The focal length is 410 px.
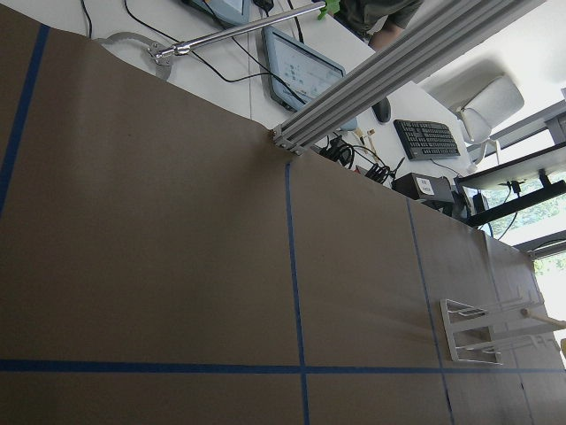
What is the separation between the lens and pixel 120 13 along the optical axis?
2.418ft

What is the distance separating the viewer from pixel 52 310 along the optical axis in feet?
1.32

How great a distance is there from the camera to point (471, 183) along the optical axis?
3.932 feet

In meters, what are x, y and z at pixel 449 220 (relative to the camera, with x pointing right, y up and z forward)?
(0.453, -0.014, 1.122)

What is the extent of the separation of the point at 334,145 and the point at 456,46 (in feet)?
1.49

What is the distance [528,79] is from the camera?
2482 millimetres

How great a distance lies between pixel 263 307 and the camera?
57.9 cm

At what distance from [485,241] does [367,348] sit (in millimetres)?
735

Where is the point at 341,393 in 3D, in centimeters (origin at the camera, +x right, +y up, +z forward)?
(8.8, -27.0, 62.0)

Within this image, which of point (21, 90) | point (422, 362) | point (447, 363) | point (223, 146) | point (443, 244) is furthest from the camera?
point (443, 244)

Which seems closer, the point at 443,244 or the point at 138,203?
the point at 138,203

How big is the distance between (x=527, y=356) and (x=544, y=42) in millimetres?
1862

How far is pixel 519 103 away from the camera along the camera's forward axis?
2.48m

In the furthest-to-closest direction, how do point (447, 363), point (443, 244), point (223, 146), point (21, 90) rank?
point (443, 244)
point (447, 363)
point (223, 146)
point (21, 90)

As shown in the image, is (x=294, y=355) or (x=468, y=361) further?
(x=468, y=361)

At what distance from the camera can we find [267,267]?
61.1cm

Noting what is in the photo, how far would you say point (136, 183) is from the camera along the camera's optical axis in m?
0.51

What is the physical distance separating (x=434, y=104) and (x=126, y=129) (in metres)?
1.48

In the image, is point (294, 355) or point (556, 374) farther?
point (556, 374)

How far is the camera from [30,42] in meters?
0.49

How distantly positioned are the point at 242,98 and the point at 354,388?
60.4 cm

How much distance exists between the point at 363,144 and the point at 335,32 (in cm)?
41.8

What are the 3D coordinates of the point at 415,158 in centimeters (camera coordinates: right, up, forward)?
(43.1, 18.5, 134.4)
